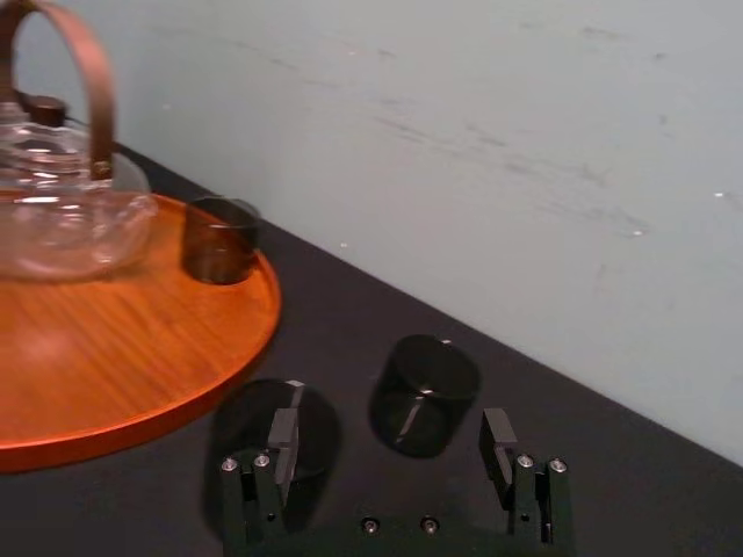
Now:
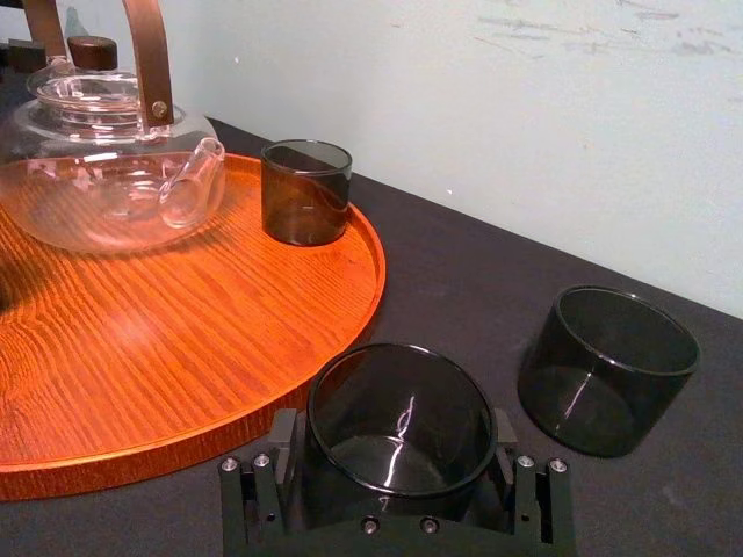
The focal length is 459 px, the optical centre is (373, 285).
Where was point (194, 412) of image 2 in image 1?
[110, 412]
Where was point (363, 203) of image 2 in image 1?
[270, 250]
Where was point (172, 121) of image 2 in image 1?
[111, 175]
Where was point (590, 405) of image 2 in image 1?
[409, 418]
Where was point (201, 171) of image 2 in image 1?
[132, 220]
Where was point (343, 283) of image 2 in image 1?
[243, 318]
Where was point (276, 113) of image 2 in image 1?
[202, 159]
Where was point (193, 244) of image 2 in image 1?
[116, 275]
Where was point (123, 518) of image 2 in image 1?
[48, 488]
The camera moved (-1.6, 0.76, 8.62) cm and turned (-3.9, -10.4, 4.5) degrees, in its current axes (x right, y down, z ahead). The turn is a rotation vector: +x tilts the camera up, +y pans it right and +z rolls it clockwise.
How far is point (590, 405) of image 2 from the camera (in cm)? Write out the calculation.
In image 1: (409, 418)
Lens distortion: small
With the camera's turn undone = (409, 418) rotated by (3.9, 10.4, -4.5) degrees = (503, 382)
Disparity in x = 503 - 590 = -87 px
Pixels from centre = 503 - 373 = 130 px
Depth = (focal length * move right - pixels from centre * move ahead) / disparity = (459 * (-1.6) - 130 * 8.62) / (-87) = (-734.4 - 1120.6) / (-87) = -1855 / (-87) = 21.3 cm
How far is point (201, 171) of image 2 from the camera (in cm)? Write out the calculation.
In image 1: (132, 220)
Lens distortion: small
With the camera's turn undone = (132, 220) rotated by (3.9, 10.4, -4.5) degrees = (223, 209)
Disparity in y = 209 - 171 = 38 px
Pixels from centre = 209 - 285 = -76 px
Depth = (focal length * move down - pixels from centre * move ahead) / disparity = (459 * 0.76 - (-76) * 8.62) / 38 = (348.84 - (-655.12)) / 38 = 1003.96 / 38 = 26.4 cm
